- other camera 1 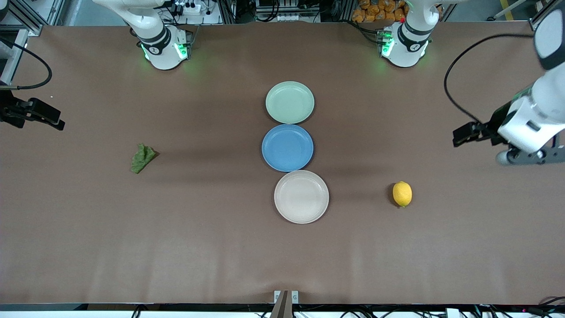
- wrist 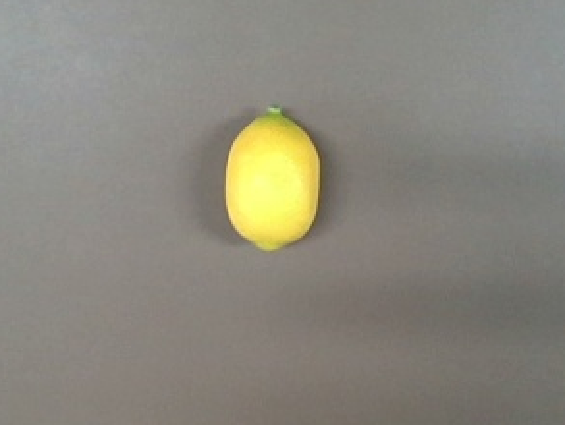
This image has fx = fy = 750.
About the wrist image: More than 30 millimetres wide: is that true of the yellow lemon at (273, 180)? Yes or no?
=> Yes
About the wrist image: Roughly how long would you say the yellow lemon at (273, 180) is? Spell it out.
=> Ninety-four millimetres
